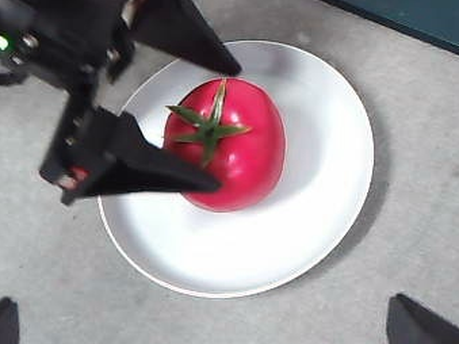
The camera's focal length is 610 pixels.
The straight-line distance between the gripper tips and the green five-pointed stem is 0.233 metres.
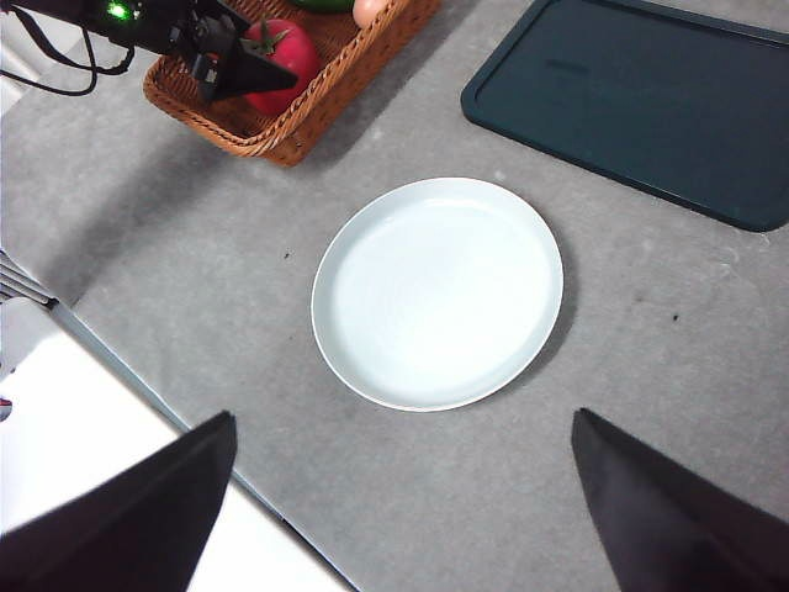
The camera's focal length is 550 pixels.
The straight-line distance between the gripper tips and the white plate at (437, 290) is 0.293 metres.
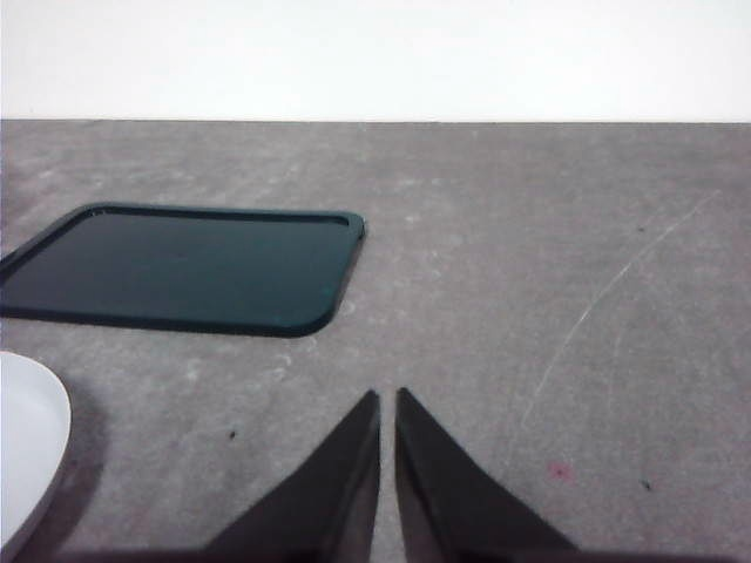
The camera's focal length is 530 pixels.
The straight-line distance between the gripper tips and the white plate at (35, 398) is 0.248 metres.
